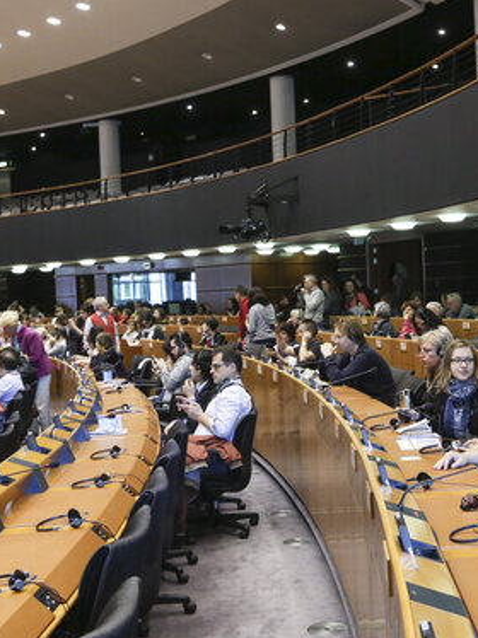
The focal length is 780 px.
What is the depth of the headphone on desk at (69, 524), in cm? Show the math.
Endpoints: (36, 523), (115, 535)
True span ≈ 34.1 cm
Span in the image = √((115 − 36)² + (535 − 523)²) = 80 px
Distance from the camera = focal length × true span / span in the image = 780 × 34.1 / 80 = 332.5 cm
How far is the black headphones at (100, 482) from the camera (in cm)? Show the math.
Endpoints: (70, 484), (138, 490)
True span ≈ 35.1 cm
Span in the image = √((138 − 70)² + (490 − 484)²) = 68 px
Distance from the camera = focal length × true span / span in the image = 780 × 35.1 / 68 = 402.6 cm
